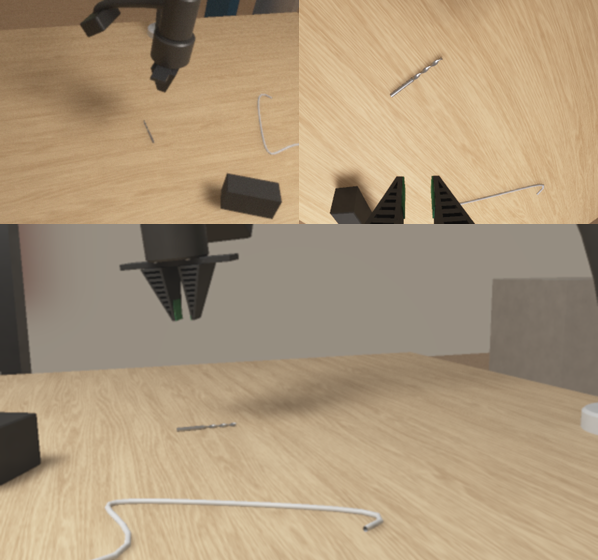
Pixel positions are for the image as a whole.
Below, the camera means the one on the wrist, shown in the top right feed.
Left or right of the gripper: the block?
Left

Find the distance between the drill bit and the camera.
Approx. 20.9 cm

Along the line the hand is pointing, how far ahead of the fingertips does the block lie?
Approx. 5.5 cm

